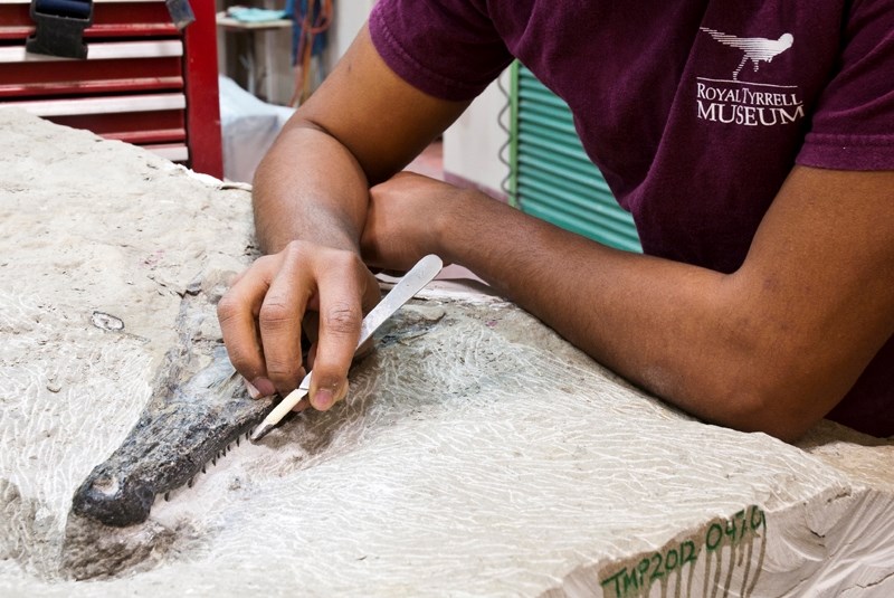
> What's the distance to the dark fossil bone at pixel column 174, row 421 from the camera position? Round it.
0.82 meters
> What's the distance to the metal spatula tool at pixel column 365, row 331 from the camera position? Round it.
0.86 meters
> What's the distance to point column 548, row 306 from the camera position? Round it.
0.93 meters
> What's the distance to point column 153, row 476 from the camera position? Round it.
0.78 meters
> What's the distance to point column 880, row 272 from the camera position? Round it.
0.79 meters
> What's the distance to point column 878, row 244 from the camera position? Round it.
0.78 meters
